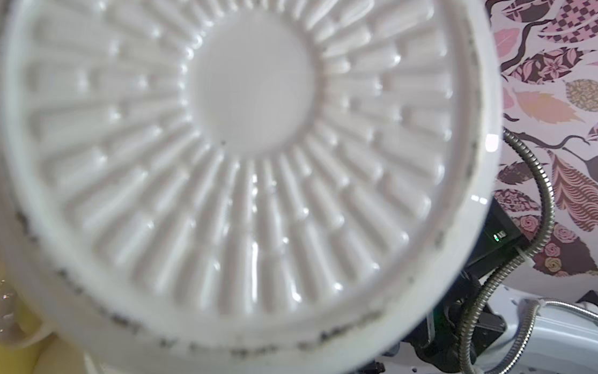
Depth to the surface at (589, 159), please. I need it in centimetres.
About 64.3 cm.
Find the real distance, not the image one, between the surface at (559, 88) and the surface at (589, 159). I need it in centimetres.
About 12.0 cm.
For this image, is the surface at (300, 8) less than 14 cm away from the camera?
Yes.
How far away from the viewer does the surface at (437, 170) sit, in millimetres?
About 62 mm.
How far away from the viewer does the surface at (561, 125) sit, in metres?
About 0.644 m.
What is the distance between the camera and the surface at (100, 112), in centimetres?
About 5.2 cm.
